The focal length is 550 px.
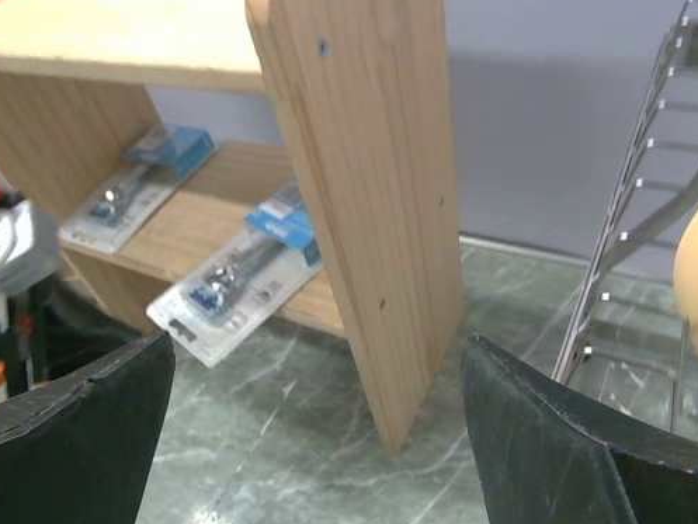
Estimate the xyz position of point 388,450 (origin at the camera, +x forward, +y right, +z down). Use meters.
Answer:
(0.573, 0.041, 0.197)

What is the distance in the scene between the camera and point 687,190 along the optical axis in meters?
0.432

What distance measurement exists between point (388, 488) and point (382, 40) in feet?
1.370

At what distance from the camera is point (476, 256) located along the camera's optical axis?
2.437 ft

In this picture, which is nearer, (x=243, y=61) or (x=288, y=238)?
(x=243, y=61)

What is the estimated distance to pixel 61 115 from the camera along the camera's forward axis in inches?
22.50

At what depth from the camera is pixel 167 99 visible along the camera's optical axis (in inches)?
34.79

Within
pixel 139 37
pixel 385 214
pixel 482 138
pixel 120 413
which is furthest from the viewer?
pixel 482 138

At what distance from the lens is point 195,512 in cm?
56.7

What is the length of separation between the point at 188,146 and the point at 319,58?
0.369m

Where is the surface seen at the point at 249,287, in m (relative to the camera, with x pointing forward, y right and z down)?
(0.475, -0.086, 0.022)

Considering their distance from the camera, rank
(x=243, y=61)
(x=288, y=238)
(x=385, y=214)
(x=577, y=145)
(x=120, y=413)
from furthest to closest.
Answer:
(x=577, y=145), (x=288, y=238), (x=385, y=214), (x=243, y=61), (x=120, y=413)

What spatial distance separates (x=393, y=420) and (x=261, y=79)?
365 millimetres

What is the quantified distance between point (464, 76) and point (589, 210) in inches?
8.48

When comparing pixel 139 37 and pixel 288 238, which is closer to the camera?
pixel 139 37

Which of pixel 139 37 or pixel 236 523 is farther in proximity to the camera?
pixel 236 523

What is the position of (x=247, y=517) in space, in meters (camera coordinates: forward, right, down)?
(0.553, -0.104, 0.262)

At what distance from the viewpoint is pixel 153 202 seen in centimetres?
59.2

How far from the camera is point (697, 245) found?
164mm

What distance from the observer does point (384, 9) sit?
1.114 feet

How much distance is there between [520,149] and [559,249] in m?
0.155

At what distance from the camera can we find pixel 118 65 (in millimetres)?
329

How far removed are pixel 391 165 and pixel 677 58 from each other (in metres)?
0.181
